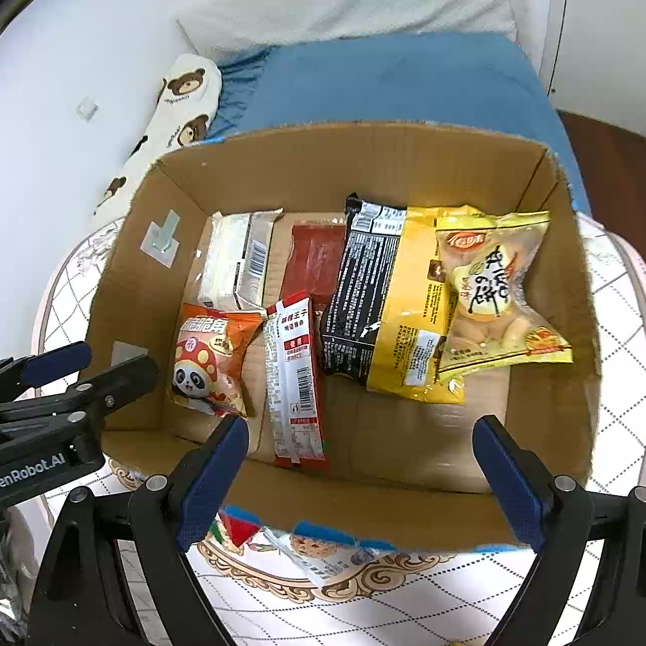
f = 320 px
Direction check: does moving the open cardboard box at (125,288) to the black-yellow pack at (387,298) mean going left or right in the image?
right

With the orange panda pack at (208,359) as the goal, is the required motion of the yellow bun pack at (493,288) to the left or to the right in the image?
left

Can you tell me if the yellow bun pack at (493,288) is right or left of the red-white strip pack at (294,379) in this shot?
right

